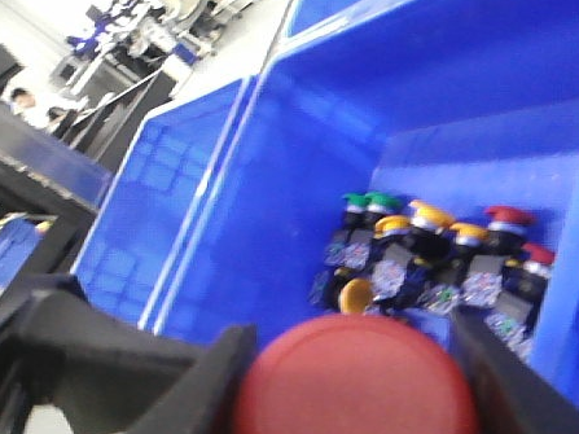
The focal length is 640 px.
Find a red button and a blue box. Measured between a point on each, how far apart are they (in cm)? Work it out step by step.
Red button: at (356, 419), depth ≈ 9.4 cm
Blue box: at (317, 131), depth ≈ 66.2 cm
Difference in the image plane ≈ 10.1 cm
Depth difference = 66.2 - 9.4 = 56.8 cm
Distance = √(difference in the image plane² + depth difference²) = √(10.1² + 56.8²) = 57.7 cm
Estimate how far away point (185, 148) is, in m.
1.046
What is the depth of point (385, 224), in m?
0.586
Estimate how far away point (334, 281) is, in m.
0.618
